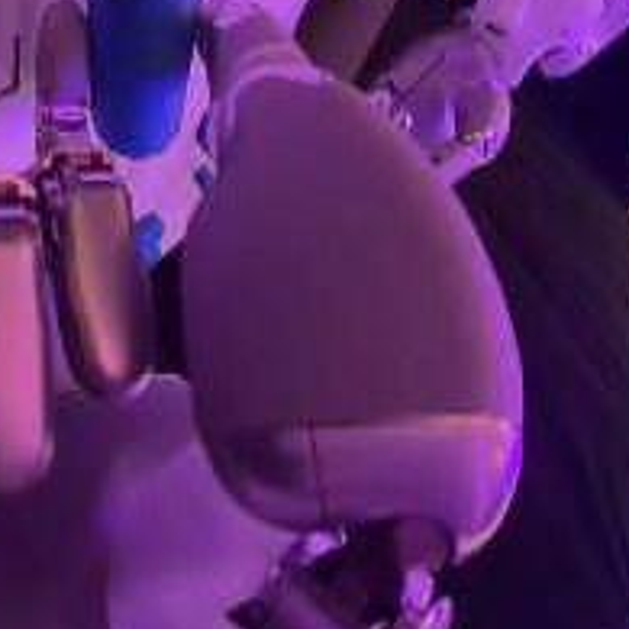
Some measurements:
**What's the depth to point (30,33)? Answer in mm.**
Close to 94 mm.

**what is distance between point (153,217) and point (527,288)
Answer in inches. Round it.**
Straight line: 61 in.

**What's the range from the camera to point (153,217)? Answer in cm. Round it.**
Around 31 cm.

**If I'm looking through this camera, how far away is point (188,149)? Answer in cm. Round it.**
About 27 cm from the camera.

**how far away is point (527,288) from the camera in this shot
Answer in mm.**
1578 mm.

